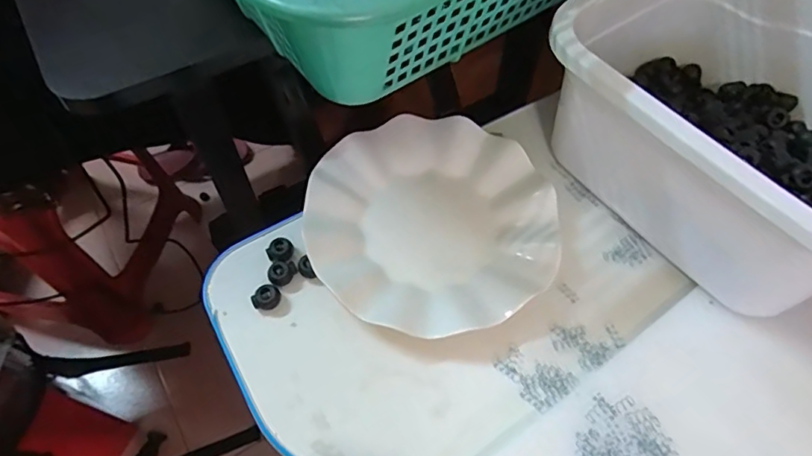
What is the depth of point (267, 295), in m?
0.367
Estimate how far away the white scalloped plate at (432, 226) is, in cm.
39.9
